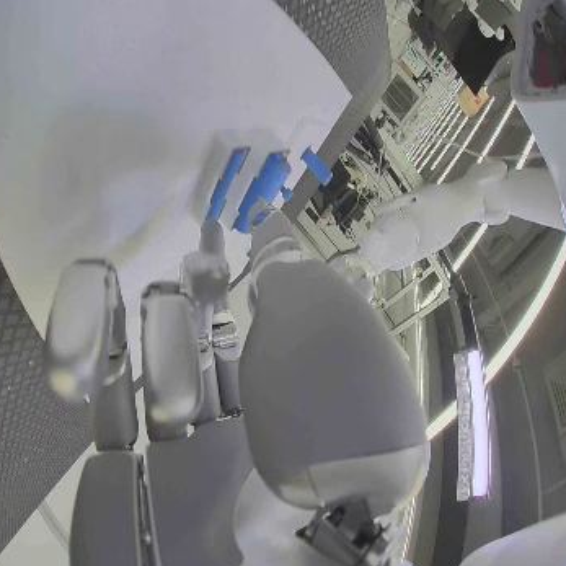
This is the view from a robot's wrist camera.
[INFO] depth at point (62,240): 5.9 centimeters.
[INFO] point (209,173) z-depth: 11.8 centimeters.
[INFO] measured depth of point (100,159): 5.7 centimeters.
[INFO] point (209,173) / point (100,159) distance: 6.7 centimeters.
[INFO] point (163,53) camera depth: 5.1 centimeters.
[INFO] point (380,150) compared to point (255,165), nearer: Point (255,165).
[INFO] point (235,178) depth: 13.6 centimeters.
